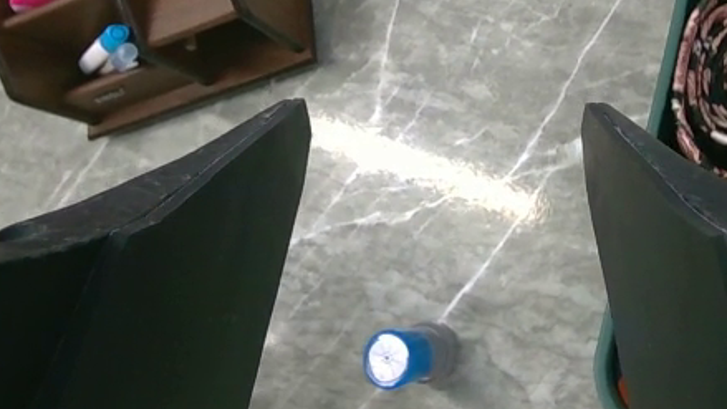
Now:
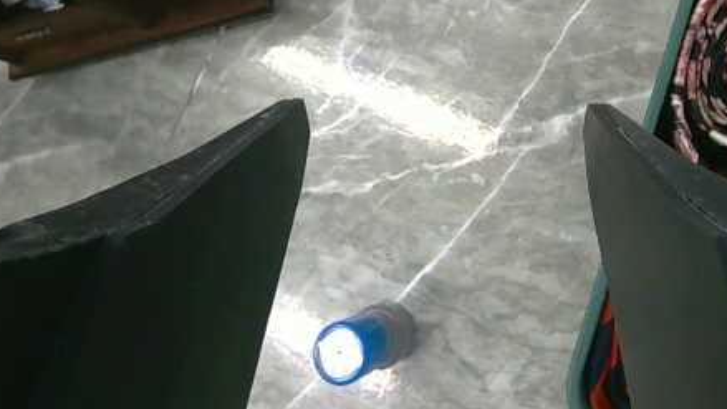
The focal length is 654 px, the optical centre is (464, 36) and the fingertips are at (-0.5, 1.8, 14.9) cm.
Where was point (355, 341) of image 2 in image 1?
[401, 347]
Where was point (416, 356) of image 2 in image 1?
[461, 372]
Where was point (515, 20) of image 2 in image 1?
[534, 55]
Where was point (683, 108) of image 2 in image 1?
[683, 111]
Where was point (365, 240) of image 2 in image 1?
[408, 265]
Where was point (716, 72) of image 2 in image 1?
[716, 82]
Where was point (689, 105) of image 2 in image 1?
[690, 109]
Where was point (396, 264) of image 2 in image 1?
[438, 285]
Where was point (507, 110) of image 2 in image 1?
[532, 135]
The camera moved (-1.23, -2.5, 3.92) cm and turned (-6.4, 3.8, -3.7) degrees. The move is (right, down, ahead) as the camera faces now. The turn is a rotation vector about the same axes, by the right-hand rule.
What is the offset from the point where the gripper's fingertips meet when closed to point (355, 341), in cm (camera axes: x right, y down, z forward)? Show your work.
Match in image 1: (401, 347)
Lens distortion: small
With the camera's turn undone = (401, 347) rotated by (6.4, -3.8, 3.7) degrees = (344, 258)
Disparity in y = 258 − 341 = -83 px
Pixels from centre = 258 − 36 = 222 px
Depth = (focal length × move down − pixels from centre × move ahead) / disparity = (654 × (-2.5) − 222 × 3.92) / (-83) = (-1635 − 870.24) / (-83) = -2505.24 / (-83) = 30.2 cm
Right of the camera = (x − centre x) × depth / focal length = (355 − 464) × 30.2 / 654 = -5.0 cm
Down from the camera = (y − centre y) × depth / focal length = (341 − 36) × 30.2 / 654 = 14.1 cm
From the fingertips = (right, down, depth) − fingertips = (-5.0, 14.1, 30.2) − (-0.5, 1.8, 14.9) = (-4.5, 12.3, 15.3) cm
Would the fingertips close on that exact spot? no
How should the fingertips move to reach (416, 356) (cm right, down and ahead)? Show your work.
Match in image 1: (461, 372)
Lens distortion: small
With the camera's turn undone = (461, 372) rotated by (6.4, -3.8, 3.7) degrees = (400, 283)
Disparity in y = 283 − 356 = -73 px
Pixels from centre = 283 − 36 = 247 px
Depth = (focal length × move down − pixels from centre × move ahead) / disparity = (654 × (-2.5) − 247 × 3.92) / (-73) = (-1635 − 968.24) / (-73) = -2603.24 / (-73) = 35.7 cm
Right of the camera ≈ -2.6 cm
Down from the camera ≈ 17.7 cm
From the fingertips = (right, down, depth) − fingertips = (-2.6, 17.7, 35.7) − (-0.5, 1.8, 14.9) = (-2.1, 15.9, 20.8) cm
Would the fingertips close on that exact spot? no
